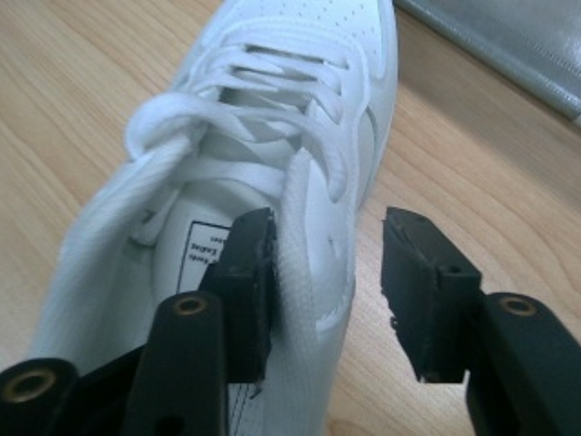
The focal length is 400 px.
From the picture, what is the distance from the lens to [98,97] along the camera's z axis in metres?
0.220

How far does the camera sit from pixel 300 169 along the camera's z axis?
105 mm

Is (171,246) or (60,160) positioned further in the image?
(60,160)

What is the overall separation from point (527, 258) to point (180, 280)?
0.532 ft

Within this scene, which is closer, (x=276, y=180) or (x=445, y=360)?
(x=445, y=360)

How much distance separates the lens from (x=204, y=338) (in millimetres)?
61

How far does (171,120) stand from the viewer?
109mm

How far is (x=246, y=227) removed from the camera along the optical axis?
0.092 m

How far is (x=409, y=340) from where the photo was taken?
8.2cm

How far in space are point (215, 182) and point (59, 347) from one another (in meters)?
0.060

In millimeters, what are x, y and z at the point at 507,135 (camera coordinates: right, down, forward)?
(116, -44, 209)

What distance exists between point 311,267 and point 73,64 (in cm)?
21.5

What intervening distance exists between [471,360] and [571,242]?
15.7 cm

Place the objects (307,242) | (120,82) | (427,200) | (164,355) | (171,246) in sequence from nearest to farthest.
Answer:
(164,355)
(307,242)
(171,246)
(427,200)
(120,82)

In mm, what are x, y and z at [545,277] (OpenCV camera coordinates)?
(120, 28, 184)

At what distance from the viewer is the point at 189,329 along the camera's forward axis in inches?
2.47

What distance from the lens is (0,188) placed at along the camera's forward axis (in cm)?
20.2

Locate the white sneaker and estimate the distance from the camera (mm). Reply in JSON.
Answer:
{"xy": [211, 246], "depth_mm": 117}
